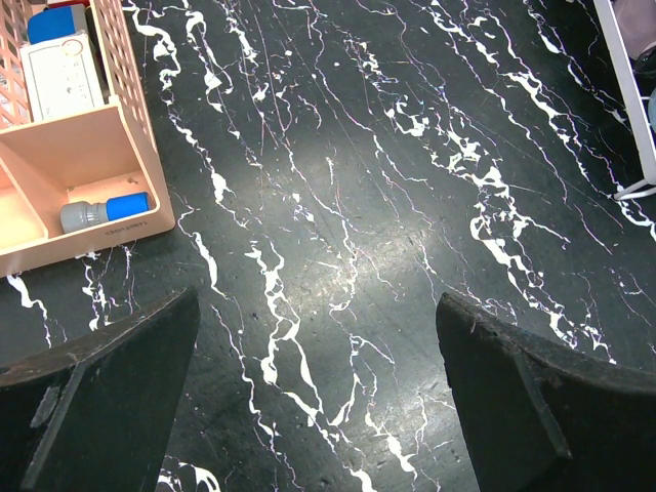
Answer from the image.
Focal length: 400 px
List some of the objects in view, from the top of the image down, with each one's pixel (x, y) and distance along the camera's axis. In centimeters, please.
1. white box: [62, 78], 32.8 cm
2. peach plastic organizer: [97, 154], 30.9 cm

